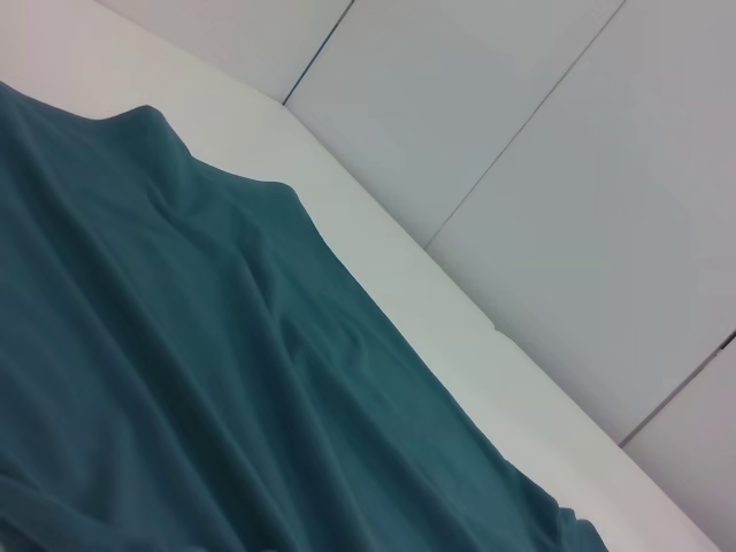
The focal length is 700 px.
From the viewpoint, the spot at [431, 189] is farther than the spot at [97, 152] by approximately 53.1 cm.
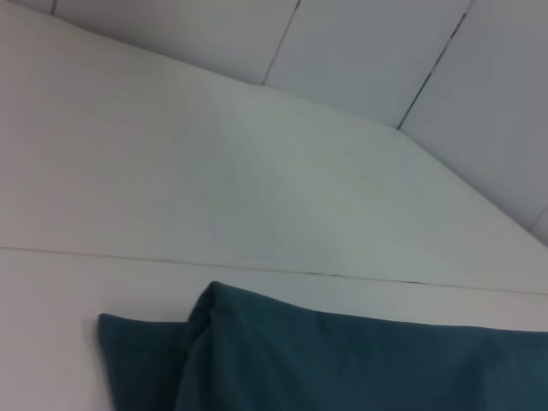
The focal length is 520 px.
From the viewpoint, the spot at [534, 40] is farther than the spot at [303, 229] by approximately 45.1 cm.
